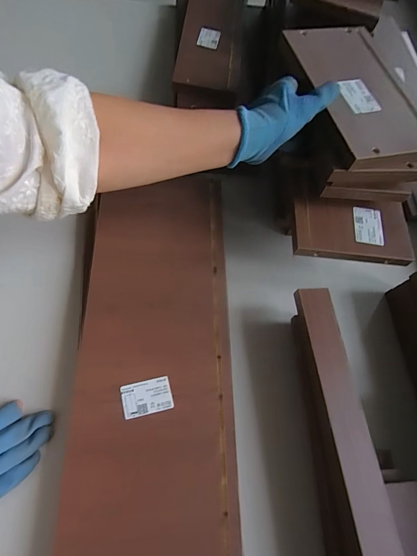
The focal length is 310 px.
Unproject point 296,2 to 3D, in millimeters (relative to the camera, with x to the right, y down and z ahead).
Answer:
(152, -480, 624)

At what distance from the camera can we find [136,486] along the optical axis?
34.0 cm

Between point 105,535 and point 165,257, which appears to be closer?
point 105,535

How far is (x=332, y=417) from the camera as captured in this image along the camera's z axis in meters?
0.412

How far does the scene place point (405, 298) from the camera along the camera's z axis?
0.521m

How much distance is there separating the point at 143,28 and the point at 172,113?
771 millimetres

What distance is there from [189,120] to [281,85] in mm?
127

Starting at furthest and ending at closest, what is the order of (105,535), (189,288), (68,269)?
(68,269)
(189,288)
(105,535)

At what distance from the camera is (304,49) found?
536 millimetres

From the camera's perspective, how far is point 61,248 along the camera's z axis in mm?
501

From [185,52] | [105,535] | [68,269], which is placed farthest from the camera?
[185,52]

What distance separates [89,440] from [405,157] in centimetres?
52.2

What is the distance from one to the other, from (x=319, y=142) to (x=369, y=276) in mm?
239

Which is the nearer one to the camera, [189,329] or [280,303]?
[189,329]

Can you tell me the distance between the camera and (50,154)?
9.93 inches

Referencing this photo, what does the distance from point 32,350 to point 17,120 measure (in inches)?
13.54

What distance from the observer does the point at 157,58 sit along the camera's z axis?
3.148 ft

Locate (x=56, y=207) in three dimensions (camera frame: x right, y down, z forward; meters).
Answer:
(-0.139, -0.063, 0.290)

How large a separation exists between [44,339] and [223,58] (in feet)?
2.114

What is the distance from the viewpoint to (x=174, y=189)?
56.8 centimetres

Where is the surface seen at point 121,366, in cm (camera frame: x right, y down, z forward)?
(-11.3, 11.5, 39.2)

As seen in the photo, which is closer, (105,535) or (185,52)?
(105,535)

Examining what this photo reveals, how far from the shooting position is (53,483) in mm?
337
